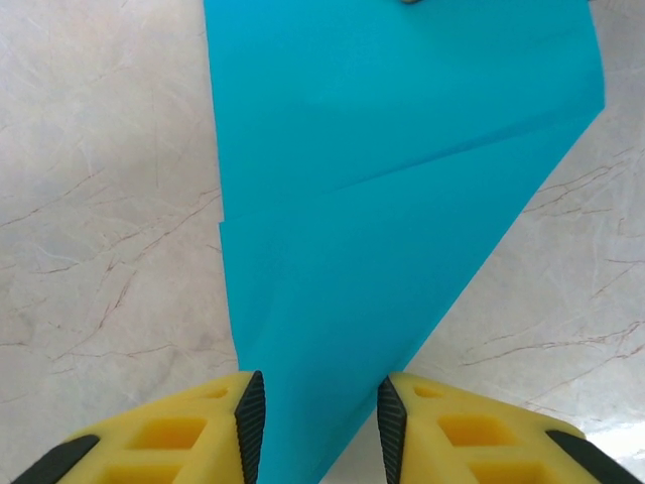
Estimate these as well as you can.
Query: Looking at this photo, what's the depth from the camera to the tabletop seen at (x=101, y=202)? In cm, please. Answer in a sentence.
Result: Looking through the camera, the tabletop seen at (x=101, y=202) is about 13.3cm away.
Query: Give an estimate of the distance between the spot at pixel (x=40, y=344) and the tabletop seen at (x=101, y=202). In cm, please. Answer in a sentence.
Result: The estimated distance from the tabletop seen at (x=101, y=202) to the spot at pixel (x=40, y=344) is 5.1cm.
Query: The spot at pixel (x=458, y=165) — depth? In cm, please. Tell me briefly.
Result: The spot at pixel (x=458, y=165) sits 11.7cm from the camera.
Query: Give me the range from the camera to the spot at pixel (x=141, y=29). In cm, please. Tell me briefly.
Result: The depth of the spot at pixel (x=141, y=29) is 14.0cm.
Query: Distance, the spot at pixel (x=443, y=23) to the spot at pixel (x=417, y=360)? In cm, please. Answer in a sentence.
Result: The spot at pixel (x=417, y=360) lies at a distance from the spot at pixel (x=443, y=23) of about 10.2cm.
